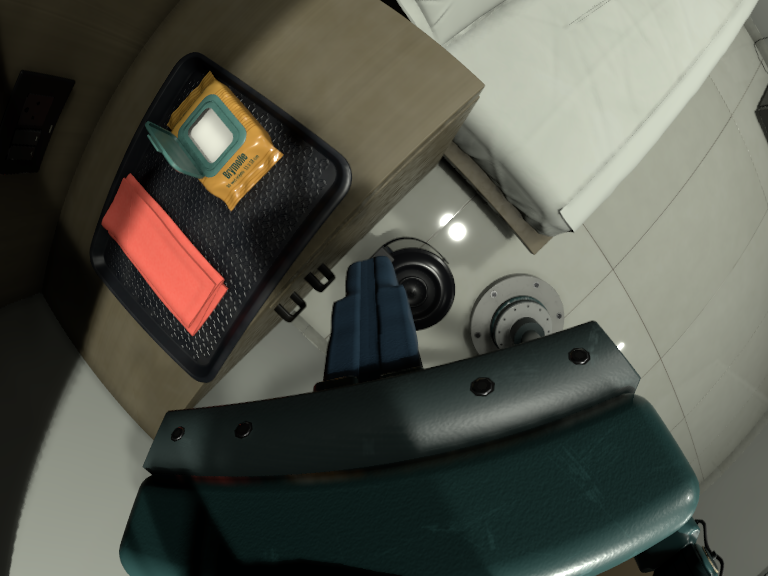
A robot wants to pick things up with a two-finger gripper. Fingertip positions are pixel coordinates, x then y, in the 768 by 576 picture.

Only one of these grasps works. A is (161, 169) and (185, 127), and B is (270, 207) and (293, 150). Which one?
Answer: A

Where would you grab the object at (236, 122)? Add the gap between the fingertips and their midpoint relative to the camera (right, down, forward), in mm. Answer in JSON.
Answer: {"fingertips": [[166, 177], [196, 142]], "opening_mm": 50, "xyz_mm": [-196, -123, 258]}

